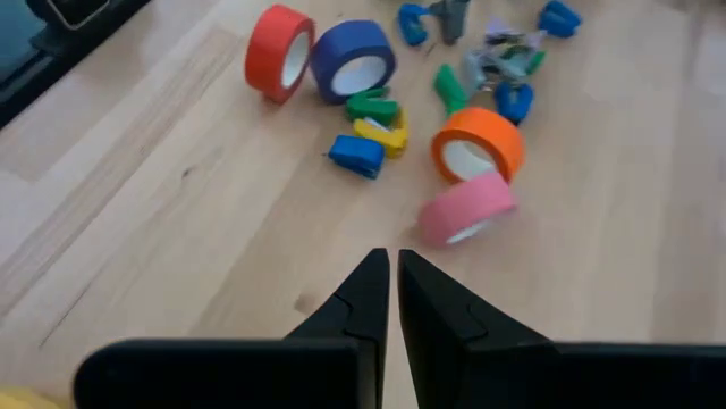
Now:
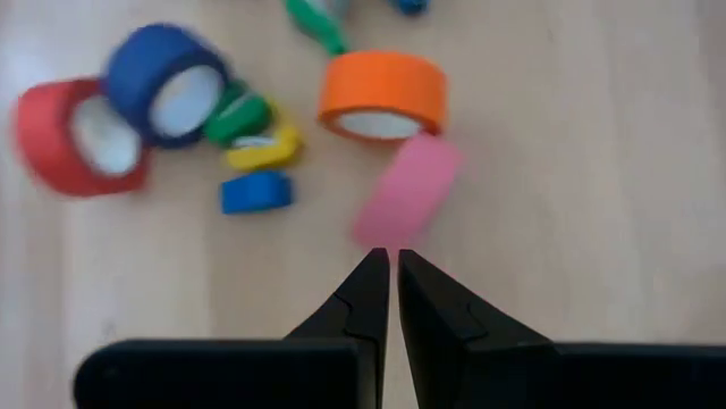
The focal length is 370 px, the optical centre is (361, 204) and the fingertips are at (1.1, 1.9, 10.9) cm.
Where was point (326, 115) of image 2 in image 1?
[439, 136]
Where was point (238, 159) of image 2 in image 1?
[361, 128]
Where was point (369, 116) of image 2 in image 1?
[463, 150]
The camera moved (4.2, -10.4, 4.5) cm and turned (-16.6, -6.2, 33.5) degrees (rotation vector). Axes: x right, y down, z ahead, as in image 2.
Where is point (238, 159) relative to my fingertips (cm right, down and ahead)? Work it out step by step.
In image 1: (361, 128)
Lens distortion: small
With the camera's turn undone = (361, 128) rotated by (16.6, 6.2, -33.5) degrees = (322, 15)
Disparity in y = 15 - 159 = -144 px
Pixels from centre = 15 - 204 = -189 px
Depth = (focal length * move down - pixels from centre * move ahead) / disparity = (370 * (-10.4) - (-189) * 4.5) / (-144) = (-3848 - (-850.5)) / (-144) = -2997.5 / (-144) = 20.8 cm
Right of the camera = (x - centre x) * depth / focal length = (238 - 361) * 20.8 / 370 = -6.9 cm
Down from the camera = (y - centre y) * depth / focal length = (159 - 204) * 20.8 / 370 = -2.5 cm
Offset = (right, down, depth) - fingertips = (-6.9, -2.5, 20.8) - (1.1, 1.9, 10.9) = (-8.0, -4.4, 9.9) cm
Is that point where the fingertips would close? no
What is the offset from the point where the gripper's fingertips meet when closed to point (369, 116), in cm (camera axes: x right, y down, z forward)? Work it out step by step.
In image 1: (463, 150)
Lens distortion: small
With the camera's turn undone = (463, 150) rotated by (16.6, 6.2, -33.5) degrees = (432, -35)
Disparity in y = -35 - 116 = -151 px
Pixels from centre = -35 - 204 = -239 px
Depth = (focal length * move down - pixels from centre * move ahead) / disparity = (370 * (-10.4) - (-239) * 4.5) / (-151) = (-3848 - (-1075.5)) / (-151) = -2772.5 / (-151) = 18.4 cm
Right of the camera = (x - centre x) * depth / focal length = (369 - 361) * 18.4 / 370 = 0.4 cm
Down from the camera = (y - centre y) * depth / focal length = (116 - 204) * 18.4 / 370 = -4.4 cm
Offset = (right, down, depth) - fingertips = (0.4, -4.4, 18.4) - (1.1, 1.9, 10.9) = (-0.7, -6.3, 7.5) cm
Is that point where the fingertips would close? no
